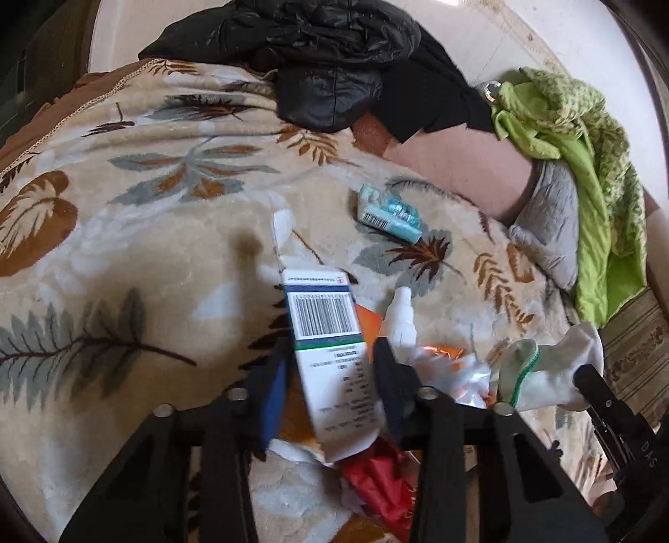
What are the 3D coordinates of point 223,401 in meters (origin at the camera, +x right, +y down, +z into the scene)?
(-0.035, 0.039, 0.070)

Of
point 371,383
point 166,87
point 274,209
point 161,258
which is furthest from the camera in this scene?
point 166,87

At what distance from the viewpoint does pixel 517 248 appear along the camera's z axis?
47.0 cm

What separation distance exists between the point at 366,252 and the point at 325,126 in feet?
0.76

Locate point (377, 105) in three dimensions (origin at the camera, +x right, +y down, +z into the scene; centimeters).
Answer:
(8.0, -31.0, 38.1)

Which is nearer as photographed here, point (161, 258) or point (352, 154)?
point (161, 258)

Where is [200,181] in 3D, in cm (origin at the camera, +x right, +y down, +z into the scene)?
(-12.1, -8.8, 20.0)

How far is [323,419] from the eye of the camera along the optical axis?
3.37 inches

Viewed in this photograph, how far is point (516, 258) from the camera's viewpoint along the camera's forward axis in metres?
0.43

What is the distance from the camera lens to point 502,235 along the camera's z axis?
47.7 centimetres

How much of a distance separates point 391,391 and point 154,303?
0.13m

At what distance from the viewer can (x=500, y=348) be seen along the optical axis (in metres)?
0.24

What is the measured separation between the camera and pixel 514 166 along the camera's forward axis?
468mm

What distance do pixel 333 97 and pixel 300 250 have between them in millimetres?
283

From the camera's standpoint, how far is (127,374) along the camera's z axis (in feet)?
0.31

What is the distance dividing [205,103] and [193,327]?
1.044ft

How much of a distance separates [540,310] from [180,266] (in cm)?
50.8

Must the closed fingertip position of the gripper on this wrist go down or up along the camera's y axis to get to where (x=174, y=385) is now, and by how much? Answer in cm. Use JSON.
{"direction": "down", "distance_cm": 2.2}

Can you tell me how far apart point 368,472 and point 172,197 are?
23.7 cm

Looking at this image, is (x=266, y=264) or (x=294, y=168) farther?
(x=294, y=168)

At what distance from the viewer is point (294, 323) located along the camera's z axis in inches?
4.03

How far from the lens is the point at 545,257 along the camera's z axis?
1.454ft

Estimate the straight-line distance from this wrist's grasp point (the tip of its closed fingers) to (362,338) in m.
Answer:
0.02

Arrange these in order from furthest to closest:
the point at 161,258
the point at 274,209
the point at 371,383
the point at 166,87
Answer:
the point at 166,87, the point at 274,209, the point at 161,258, the point at 371,383

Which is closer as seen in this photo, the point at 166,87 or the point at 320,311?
the point at 320,311

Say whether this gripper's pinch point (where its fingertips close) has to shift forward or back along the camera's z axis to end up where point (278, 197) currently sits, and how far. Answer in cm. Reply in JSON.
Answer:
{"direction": "forward", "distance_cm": 7.7}

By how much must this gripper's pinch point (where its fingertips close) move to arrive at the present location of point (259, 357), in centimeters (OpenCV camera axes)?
(-4.4, 1.3, 1.3)
